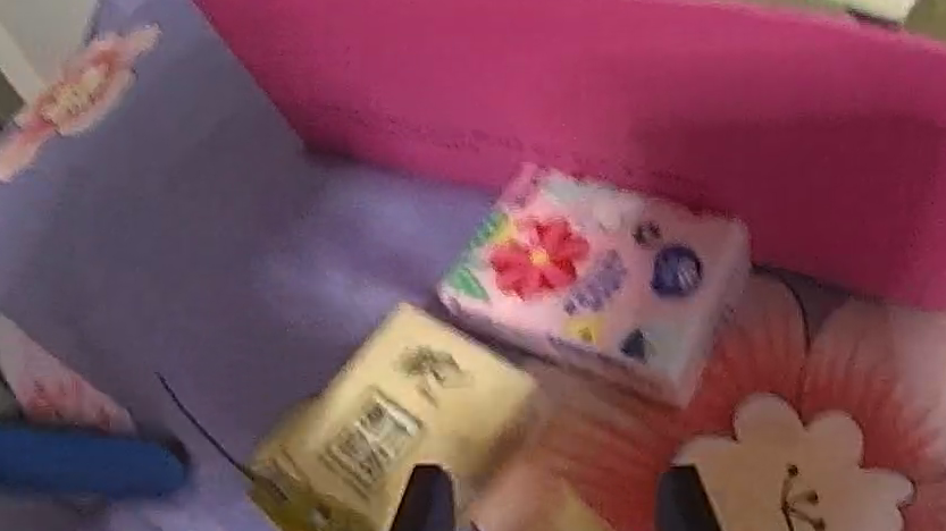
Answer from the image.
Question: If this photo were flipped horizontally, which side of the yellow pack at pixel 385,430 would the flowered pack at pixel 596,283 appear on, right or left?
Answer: Left.

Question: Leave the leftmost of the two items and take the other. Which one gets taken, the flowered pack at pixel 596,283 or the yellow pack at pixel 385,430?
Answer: The flowered pack.

